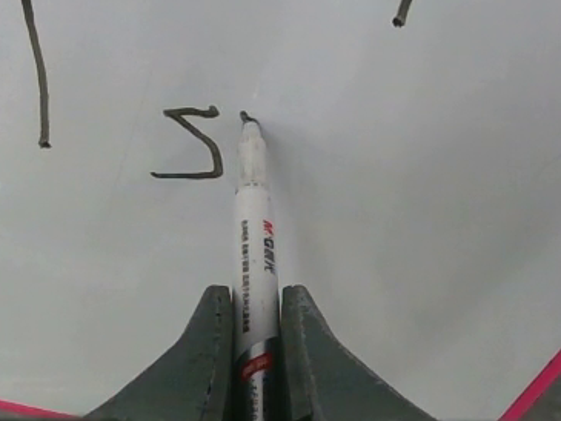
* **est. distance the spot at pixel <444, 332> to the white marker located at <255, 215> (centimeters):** 12.1
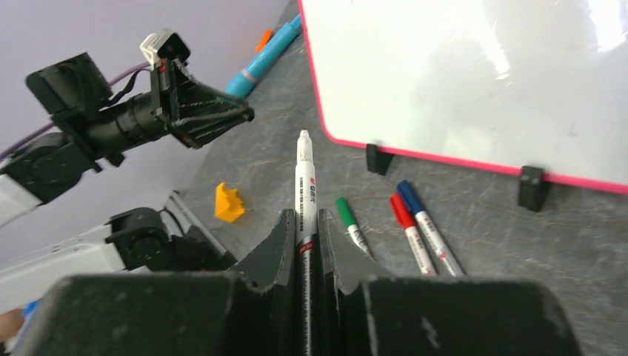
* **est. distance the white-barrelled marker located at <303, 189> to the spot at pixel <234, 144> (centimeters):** 53.6
